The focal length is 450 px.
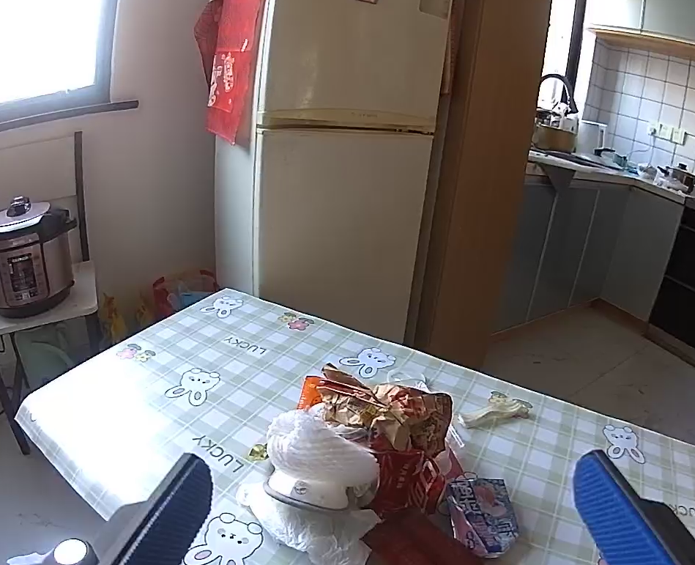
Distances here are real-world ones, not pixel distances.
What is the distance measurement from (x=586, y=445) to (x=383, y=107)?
854mm

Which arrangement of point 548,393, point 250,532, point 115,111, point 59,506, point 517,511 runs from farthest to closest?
point 548,393 → point 115,111 → point 59,506 → point 517,511 → point 250,532

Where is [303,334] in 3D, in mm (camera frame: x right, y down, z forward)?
(-88, 102, 890)

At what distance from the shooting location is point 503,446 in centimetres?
61.8

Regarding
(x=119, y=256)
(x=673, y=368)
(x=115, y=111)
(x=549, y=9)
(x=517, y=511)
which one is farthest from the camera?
(x=673, y=368)

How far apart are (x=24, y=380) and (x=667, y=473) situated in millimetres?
1742

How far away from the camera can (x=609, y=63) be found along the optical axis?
2.38m

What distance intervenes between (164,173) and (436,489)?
1345 mm

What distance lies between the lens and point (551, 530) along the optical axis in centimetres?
47.1

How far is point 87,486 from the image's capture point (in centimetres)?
49.4

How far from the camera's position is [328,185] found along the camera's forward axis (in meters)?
1.05

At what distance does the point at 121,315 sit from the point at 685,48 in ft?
9.90

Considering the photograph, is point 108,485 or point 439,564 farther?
point 108,485

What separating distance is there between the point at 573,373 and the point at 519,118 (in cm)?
109.1

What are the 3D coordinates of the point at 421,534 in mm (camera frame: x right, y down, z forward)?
(73, 260, 410)

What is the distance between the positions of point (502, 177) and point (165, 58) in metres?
1.14

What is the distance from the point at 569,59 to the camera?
2312mm

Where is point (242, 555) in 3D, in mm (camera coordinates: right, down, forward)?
(-126, 302, 432)

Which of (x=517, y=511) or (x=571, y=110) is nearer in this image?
(x=517, y=511)

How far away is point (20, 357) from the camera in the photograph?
1157 mm

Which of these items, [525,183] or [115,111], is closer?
[115,111]

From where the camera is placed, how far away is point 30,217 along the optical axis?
3.090 ft

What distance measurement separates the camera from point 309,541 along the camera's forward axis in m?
0.38
